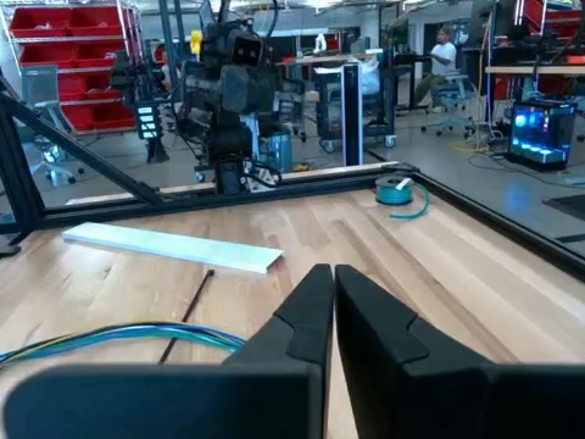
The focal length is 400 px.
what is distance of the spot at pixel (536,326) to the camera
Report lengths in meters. 0.34 m
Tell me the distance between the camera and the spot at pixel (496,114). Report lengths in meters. 3.61 m
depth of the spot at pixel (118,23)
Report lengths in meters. 3.49 m
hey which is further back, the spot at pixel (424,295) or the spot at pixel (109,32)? The spot at pixel (109,32)
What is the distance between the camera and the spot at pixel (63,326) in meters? 0.41 m
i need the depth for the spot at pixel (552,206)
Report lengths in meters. 2.29 m
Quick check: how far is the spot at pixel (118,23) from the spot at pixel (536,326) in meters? 4.04 m
